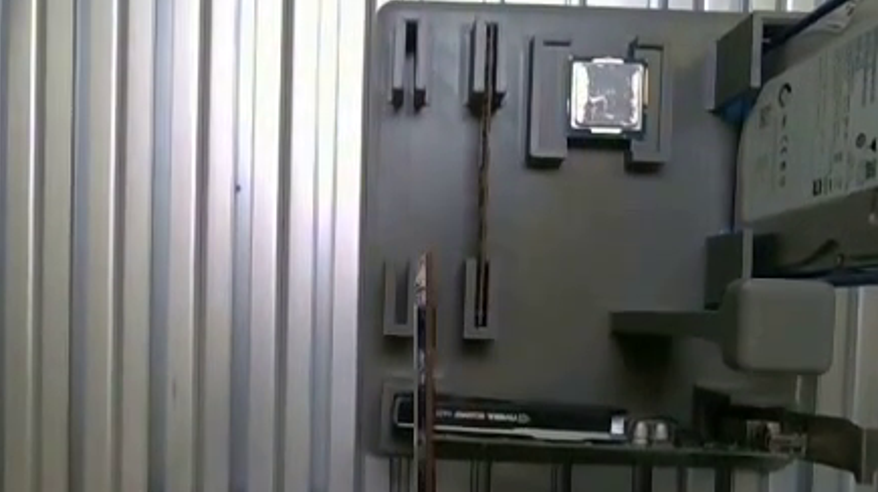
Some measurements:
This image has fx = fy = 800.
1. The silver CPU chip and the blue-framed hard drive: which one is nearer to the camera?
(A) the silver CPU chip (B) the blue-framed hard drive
B
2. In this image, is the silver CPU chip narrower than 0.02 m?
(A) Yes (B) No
B
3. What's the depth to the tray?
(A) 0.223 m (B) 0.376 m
B
